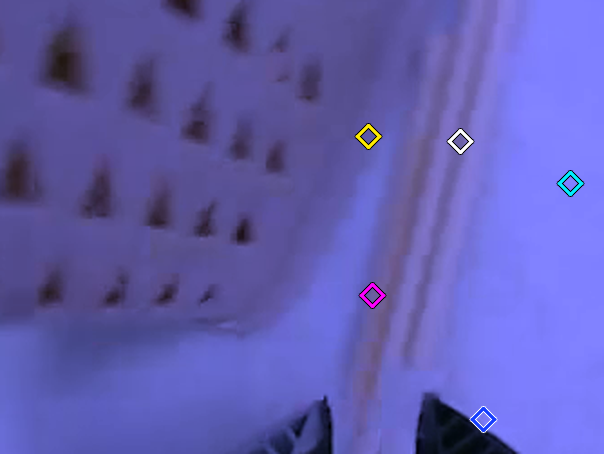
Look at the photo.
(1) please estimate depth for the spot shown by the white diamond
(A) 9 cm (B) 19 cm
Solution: (B)
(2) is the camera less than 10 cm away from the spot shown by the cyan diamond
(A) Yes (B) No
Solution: (B)
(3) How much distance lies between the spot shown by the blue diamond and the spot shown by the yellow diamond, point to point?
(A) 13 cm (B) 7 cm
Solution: (B)
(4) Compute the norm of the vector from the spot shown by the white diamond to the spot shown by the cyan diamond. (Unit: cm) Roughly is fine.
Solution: 3 cm
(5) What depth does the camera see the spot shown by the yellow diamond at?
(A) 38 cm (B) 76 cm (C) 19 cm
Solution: (C)
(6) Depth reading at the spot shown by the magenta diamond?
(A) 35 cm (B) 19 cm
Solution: (B)
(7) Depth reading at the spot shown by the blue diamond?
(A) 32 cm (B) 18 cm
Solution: (B)
